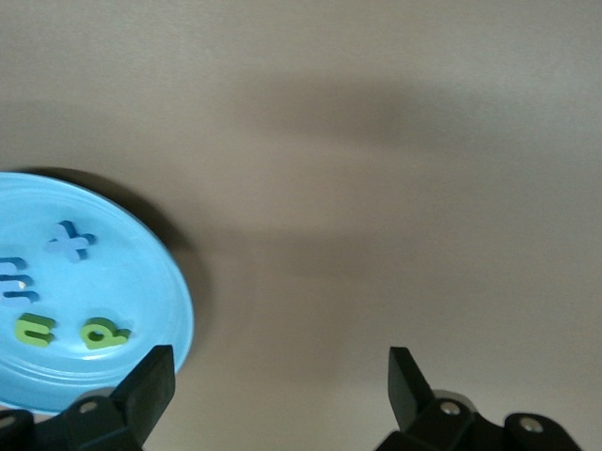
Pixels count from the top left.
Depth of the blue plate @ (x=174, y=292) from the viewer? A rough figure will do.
27 centimetres.
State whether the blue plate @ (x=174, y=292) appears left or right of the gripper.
Left.
